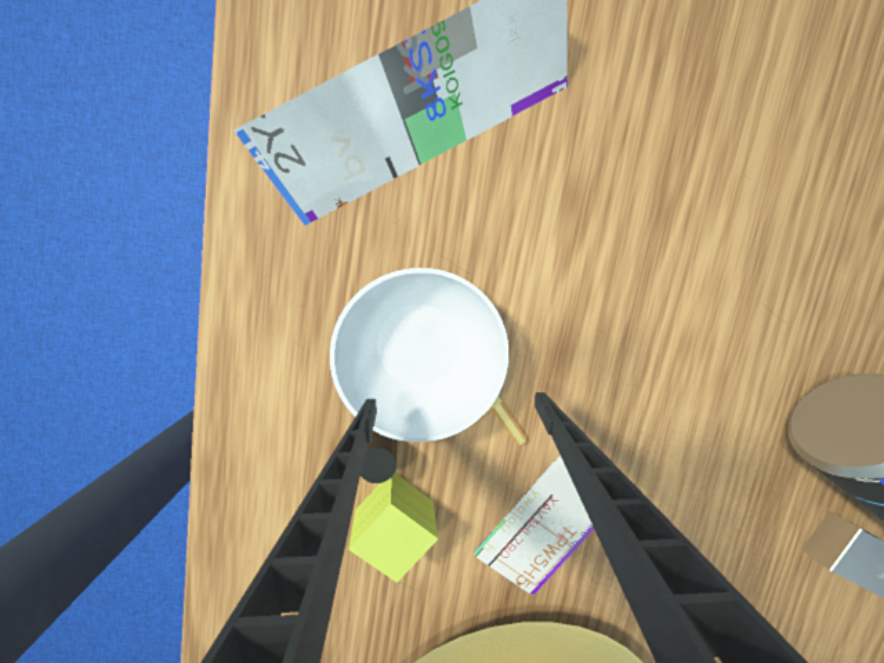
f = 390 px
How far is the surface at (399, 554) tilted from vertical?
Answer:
90°
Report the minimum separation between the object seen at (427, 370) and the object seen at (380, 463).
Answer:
0.011 meters
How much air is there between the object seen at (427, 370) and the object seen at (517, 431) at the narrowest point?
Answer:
0.016 meters
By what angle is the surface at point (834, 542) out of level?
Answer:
90°
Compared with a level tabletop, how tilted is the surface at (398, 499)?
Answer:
90°
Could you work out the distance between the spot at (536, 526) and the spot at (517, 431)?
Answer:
0.071 meters
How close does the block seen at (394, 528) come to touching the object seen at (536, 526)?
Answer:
0.044 meters
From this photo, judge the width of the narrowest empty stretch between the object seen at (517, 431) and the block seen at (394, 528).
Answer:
0.060 meters
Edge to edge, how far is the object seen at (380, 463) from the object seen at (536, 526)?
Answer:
0.083 meters
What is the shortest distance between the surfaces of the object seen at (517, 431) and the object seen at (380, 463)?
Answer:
0.050 meters
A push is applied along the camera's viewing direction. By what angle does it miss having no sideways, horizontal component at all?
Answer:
12°
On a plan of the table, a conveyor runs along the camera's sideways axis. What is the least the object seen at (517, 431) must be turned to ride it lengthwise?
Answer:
56°
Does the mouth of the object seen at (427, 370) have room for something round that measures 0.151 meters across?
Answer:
no
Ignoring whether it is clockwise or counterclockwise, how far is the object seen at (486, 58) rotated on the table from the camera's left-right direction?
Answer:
27°
